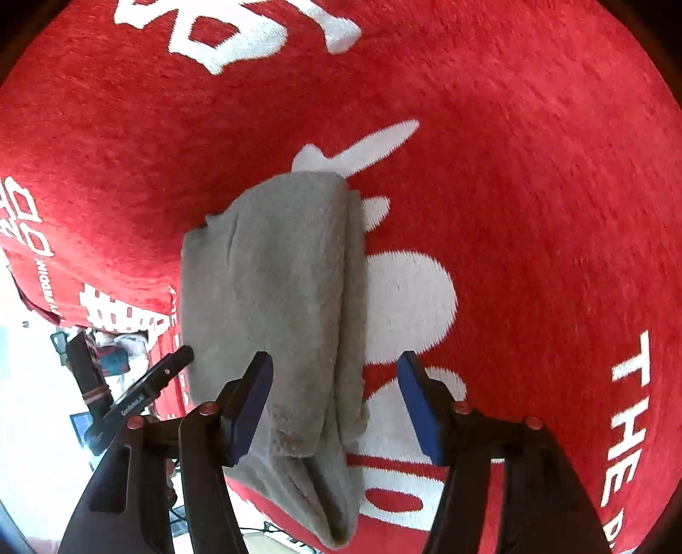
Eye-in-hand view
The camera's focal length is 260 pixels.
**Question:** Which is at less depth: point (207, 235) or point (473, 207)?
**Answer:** Point (473, 207)

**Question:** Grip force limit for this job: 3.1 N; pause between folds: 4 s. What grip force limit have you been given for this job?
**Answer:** 3.1 N

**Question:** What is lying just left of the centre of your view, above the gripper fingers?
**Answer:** It is a folded grey cloth.

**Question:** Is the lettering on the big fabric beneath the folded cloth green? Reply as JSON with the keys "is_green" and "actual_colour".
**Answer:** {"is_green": false, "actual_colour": "white"}

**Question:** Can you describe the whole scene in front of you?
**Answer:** A folded grey cloth rests on a big red fabric decorated with white characters and shapes. My two dark gripper fingers reach in from the bottom of the view. At the left, beyond the red fabric, there is a bright, cluttered background with some black equipment.

